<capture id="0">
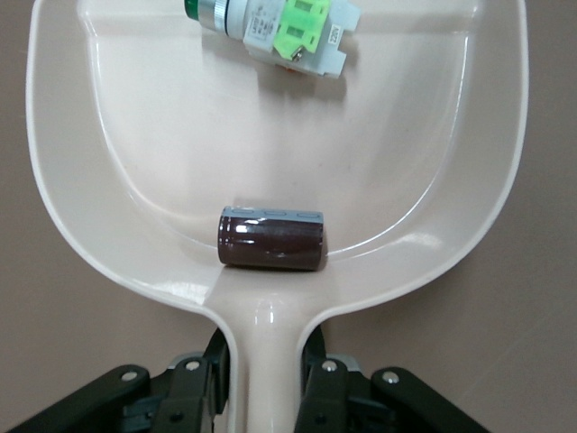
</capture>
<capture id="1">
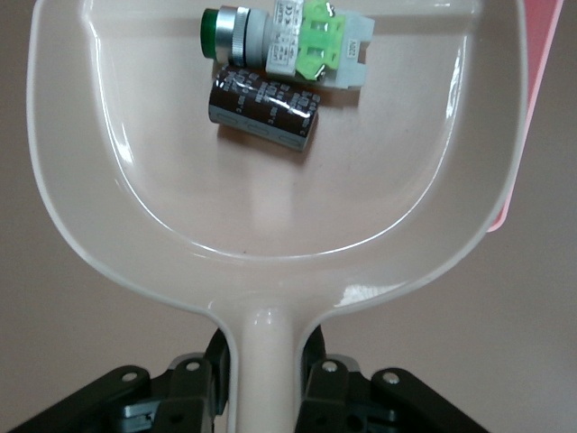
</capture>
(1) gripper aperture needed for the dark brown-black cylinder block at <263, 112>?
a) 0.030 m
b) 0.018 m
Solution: a) 0.030 m
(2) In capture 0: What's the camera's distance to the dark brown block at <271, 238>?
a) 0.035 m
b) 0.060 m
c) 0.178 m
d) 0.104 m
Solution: c) 0.178 m
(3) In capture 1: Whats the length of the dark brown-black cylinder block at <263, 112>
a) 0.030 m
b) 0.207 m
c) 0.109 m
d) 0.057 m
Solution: d) 0.057 m
